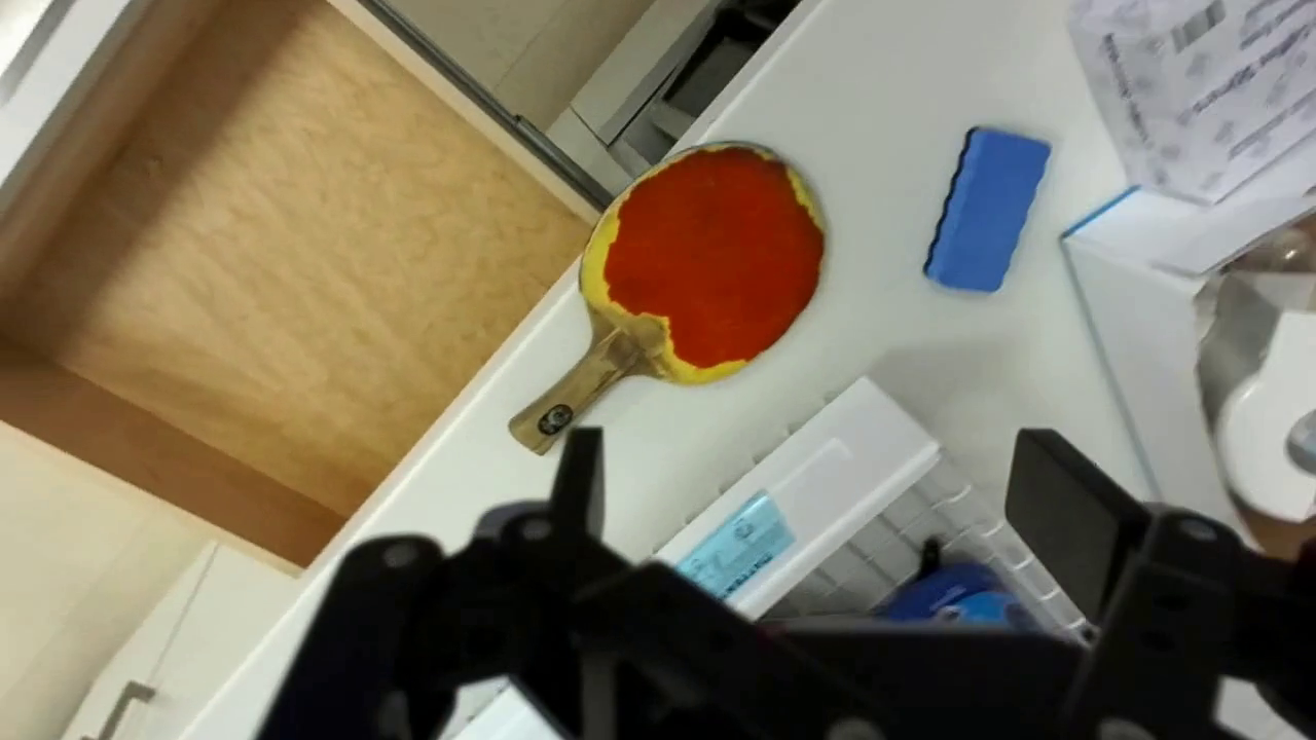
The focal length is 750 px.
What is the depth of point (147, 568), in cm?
129.0
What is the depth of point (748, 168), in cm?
48.8
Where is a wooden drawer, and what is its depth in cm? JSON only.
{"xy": [285, 239], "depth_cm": 59.7}
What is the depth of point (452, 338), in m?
0.66
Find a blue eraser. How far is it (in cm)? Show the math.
Position in the image: (1002, 157)
Endpoints: (961, 289), (1012, 133)
Size in pixels = sqrt((1012 - 961)**2 + (289 - 133)**2) = 164 px
Actual size ~ 11.0 cm
Depth = focal length * actual size / size in pixels = 750 * 11.0 / 164 = 50.3 cm
